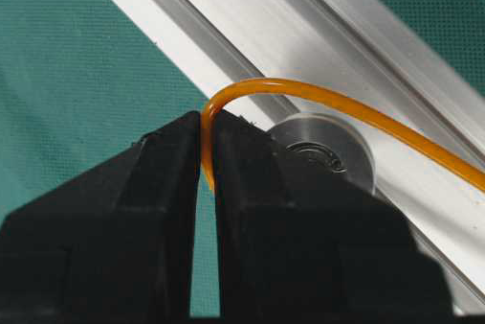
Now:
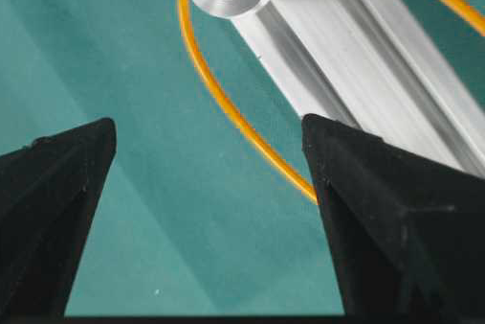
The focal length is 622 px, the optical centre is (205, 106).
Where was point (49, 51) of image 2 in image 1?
hidden
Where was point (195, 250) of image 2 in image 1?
out of view
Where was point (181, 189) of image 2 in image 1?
out of view
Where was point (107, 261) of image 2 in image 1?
out of view
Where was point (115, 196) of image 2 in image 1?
out of view
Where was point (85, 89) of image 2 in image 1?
hidden
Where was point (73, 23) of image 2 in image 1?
hidden
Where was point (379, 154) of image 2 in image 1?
on the gripper
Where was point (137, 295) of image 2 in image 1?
out of view
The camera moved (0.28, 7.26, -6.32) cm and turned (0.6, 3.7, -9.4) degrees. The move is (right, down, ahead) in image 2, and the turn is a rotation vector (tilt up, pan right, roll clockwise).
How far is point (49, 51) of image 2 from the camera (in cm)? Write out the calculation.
Same point in image 1: hidden, so can't triangulate
Estimated depth ≈ 31.8 cm
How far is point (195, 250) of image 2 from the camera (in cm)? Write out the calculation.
Same point in image 1: out of view, so can't triangulate
Estimated depth ≈ 30.4 cm
